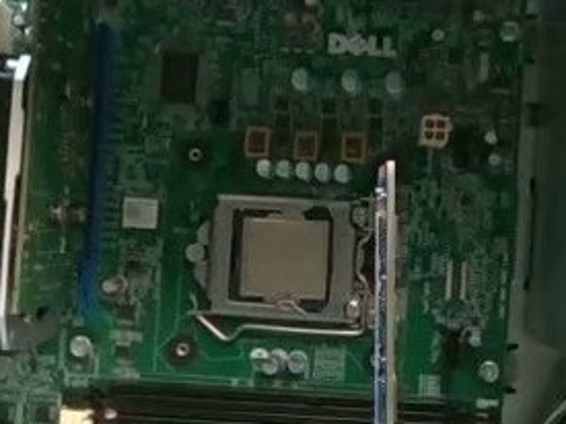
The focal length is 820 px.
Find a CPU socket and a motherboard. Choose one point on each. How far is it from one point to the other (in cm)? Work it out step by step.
CPU socket: pixel (280, 254), depth ~ 31.1 cm
Motherboard: pixel (124, 270), depth ~ 31.5 cm
Difference across the image ~ 6.1 cm
Depth difference = 31.5 - 31.1 = 0.4 cm
Straight-line distance = sqrt(difference across the image**2 + depth difference**2) = sqrt(6.1**2 + 0.4**2) = 6.1 cm
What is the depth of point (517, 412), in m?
0.33
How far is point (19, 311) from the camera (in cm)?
24.4
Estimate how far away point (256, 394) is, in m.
0.31
